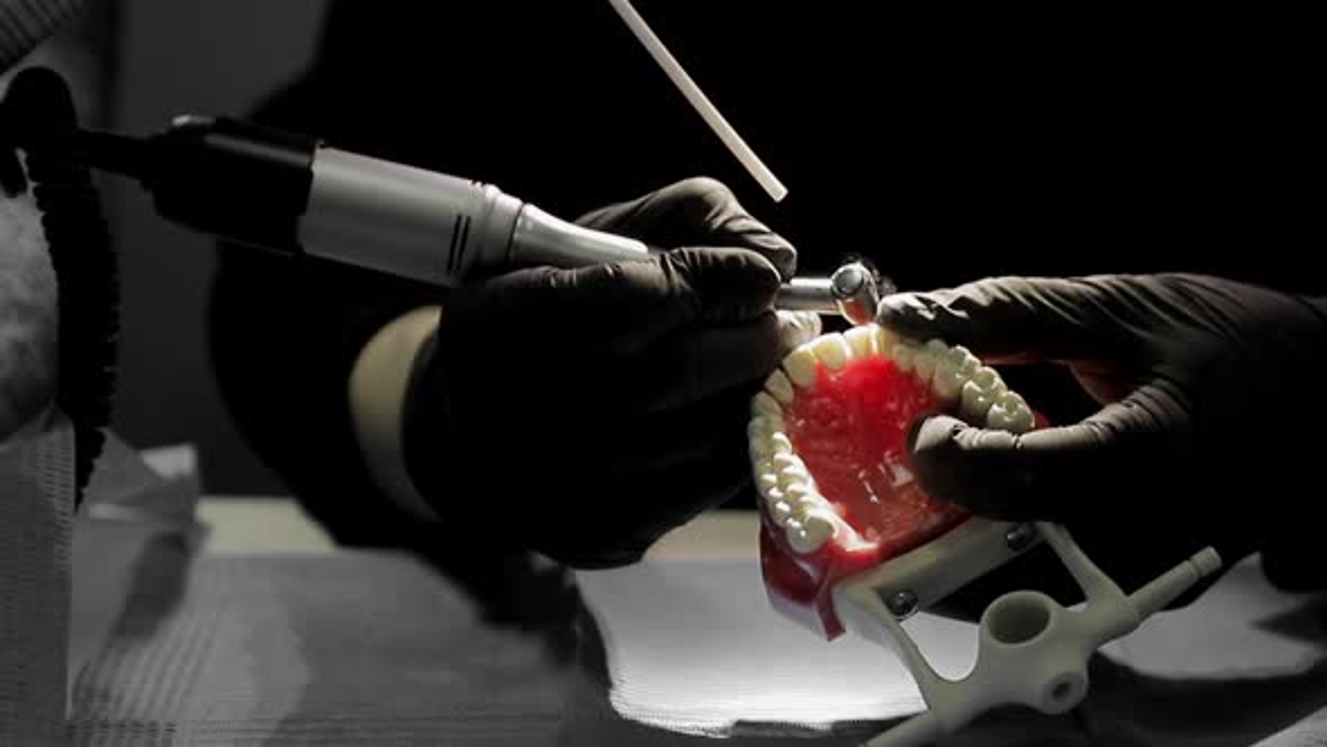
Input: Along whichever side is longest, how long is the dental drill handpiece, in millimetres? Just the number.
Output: 179
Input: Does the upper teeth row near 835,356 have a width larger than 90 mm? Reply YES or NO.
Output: NO
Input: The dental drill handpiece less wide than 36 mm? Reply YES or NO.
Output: YES
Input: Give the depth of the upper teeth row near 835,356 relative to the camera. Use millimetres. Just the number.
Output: 481
